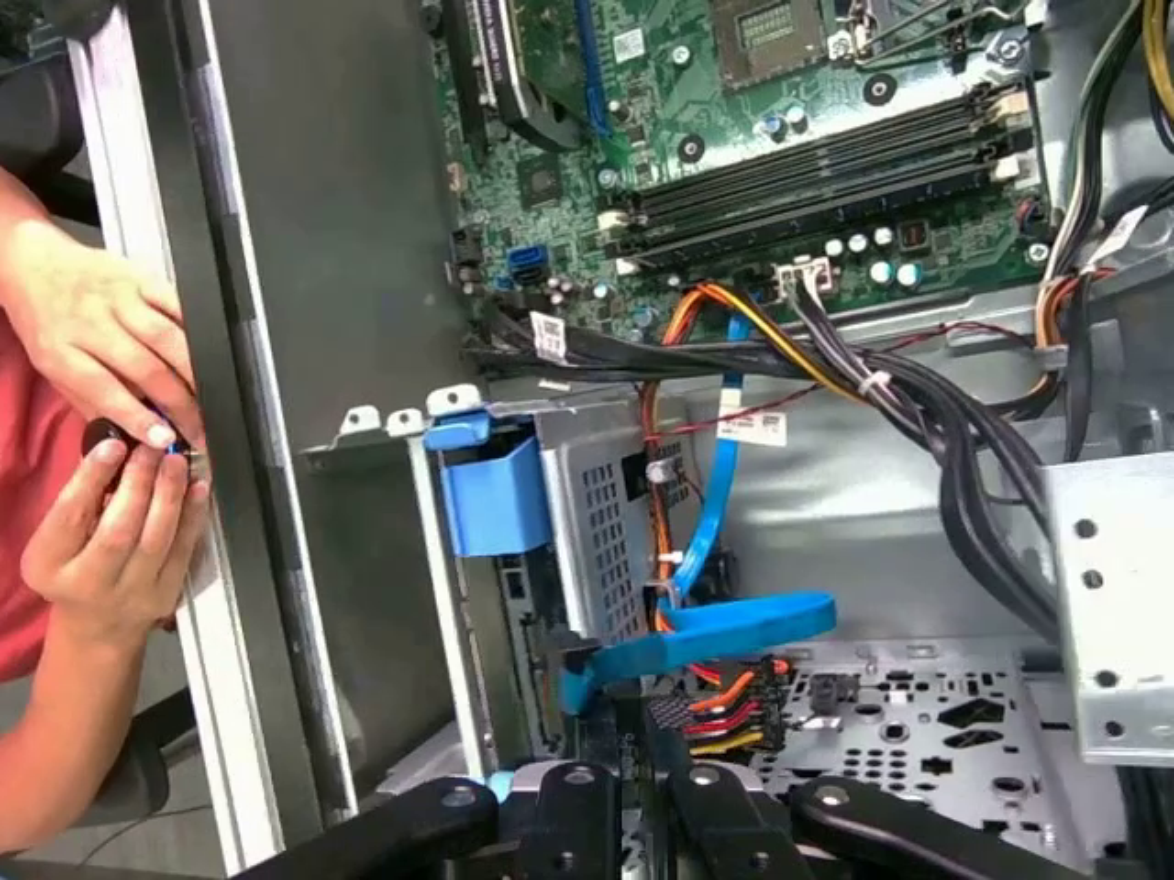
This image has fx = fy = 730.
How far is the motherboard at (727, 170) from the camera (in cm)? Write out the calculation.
Physical size ≈ 25.0 cm
Edges: (448, 170), (1041, 170)
Size in the image = 1041 - 448 = 593 px
Depth = focal length · physical size / size in the image = 730 · 25.0 / 593 = 30.8 cm
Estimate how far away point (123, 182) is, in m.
0.48
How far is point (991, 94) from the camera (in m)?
0.25
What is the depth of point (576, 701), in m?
0.14
